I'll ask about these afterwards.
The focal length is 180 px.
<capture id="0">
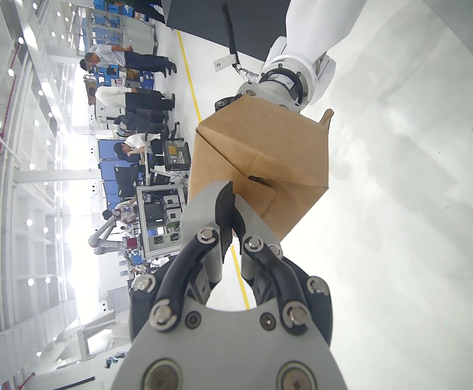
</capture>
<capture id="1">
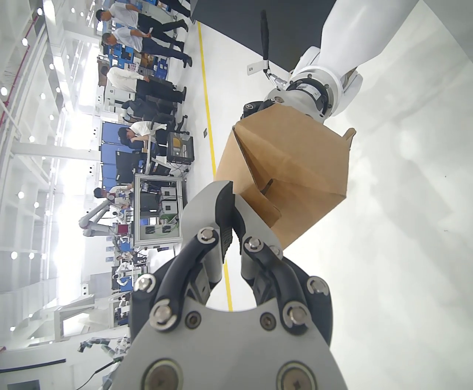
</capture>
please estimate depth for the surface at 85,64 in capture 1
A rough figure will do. 588 centimetres
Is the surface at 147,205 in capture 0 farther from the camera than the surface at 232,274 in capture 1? yes
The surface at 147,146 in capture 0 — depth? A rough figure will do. 306 centimetres
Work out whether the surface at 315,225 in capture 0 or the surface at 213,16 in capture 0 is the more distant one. the surface at 213,16 in capture 0
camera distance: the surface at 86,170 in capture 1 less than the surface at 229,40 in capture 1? no
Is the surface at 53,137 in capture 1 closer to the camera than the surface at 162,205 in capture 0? no
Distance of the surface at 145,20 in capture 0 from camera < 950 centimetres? yes
